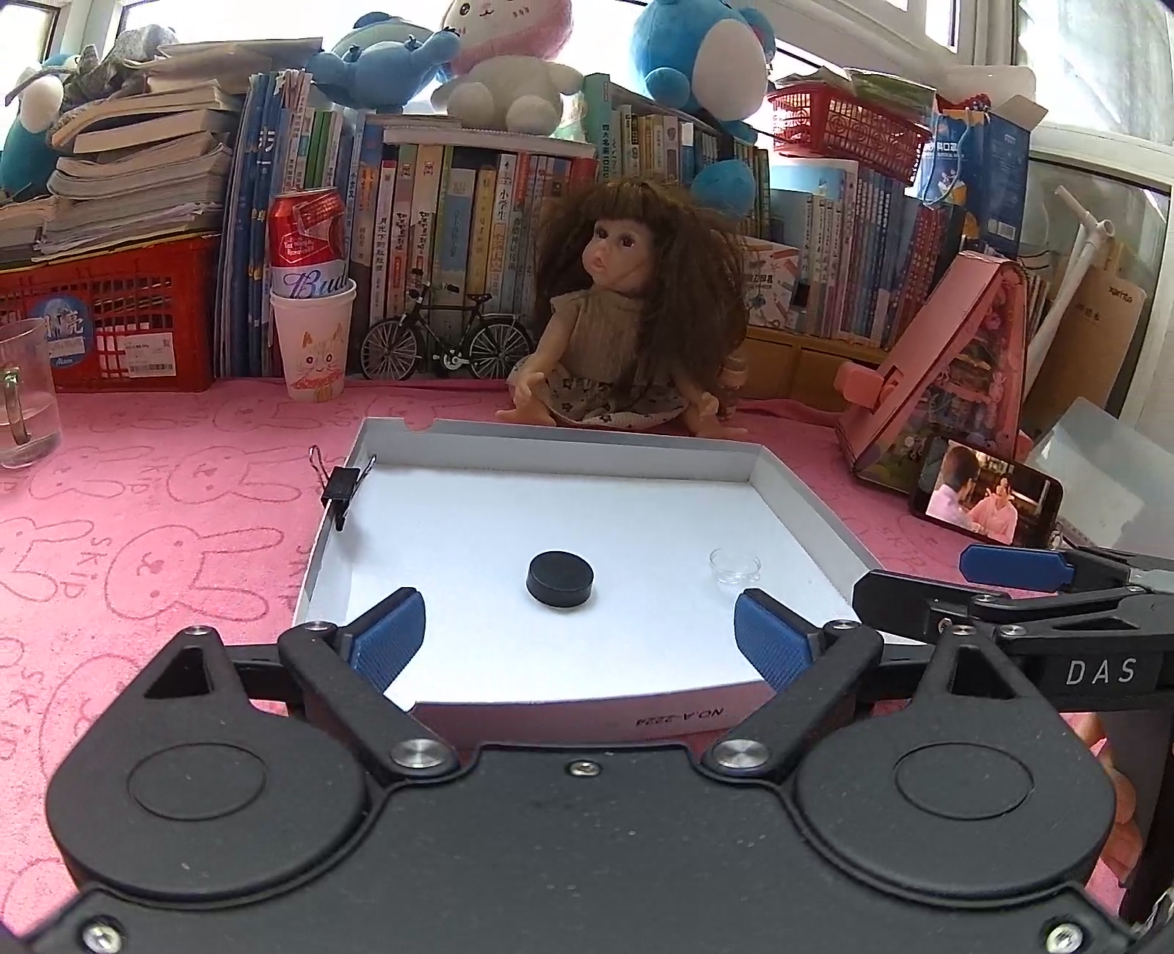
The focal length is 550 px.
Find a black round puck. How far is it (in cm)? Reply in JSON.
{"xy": [560, 578], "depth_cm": 27.3}
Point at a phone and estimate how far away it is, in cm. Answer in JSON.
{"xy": [984, 500], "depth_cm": 41.0}
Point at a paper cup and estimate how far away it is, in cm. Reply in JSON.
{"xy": [315, 348], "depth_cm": 41.4}
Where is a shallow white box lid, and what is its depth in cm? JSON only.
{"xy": [470, 434], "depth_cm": 37.0}
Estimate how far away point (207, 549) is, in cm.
25.0
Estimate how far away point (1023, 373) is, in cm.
38.2
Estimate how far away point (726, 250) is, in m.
0.427
